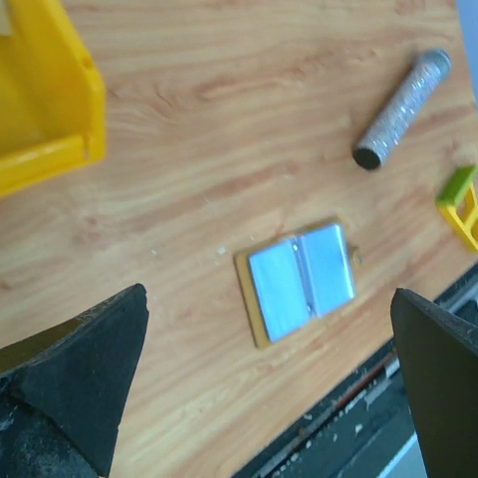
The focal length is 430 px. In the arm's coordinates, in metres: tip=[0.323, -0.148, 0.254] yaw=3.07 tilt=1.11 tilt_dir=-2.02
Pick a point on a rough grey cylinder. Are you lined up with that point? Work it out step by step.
Rough grey cylinder: pixel (374, 146)
Going straight down, the gripper lands at: (86, 284)
Error right in the picture ≈ 0.315 m
Error up in the picture ≈ 0.169 m
Picture right, in the arm's axes = (cos(yaw), sin(yaw)) = (cos(3.07), sin(3.07)) = (-0.997, 0.072)
Picture up, in the arm's axes = (-sin(yaw), cos(yaw)) = (-0.072, -0.997)
Move = error right × picture right + error up × picture up = 0.315 × (-0.997, 0.072) + 0.169 × (-0.072, -0.997) = (-0.326, -0.146) m
New position = tip + move = (0.323, -0.148) + (-0.326, -0.146) = (-0.003, -0.294) m
Length of the move = √((-0.326)² + (-0.146)²) = 0.357 m
Lined up (within 0.02 m)? 0.357 ≥ 0.02, so no
